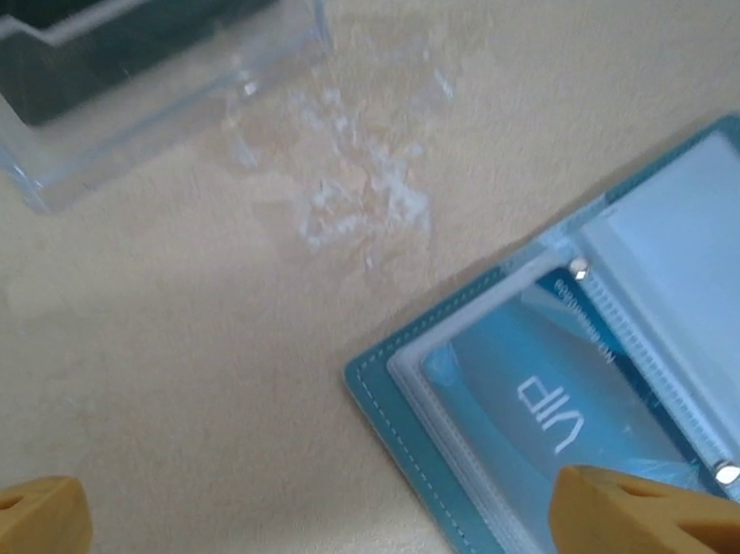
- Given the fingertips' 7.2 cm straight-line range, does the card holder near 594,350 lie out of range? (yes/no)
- Yes.
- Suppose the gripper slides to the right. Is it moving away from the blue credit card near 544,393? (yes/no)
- No.
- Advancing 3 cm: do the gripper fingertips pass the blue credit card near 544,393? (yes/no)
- No.
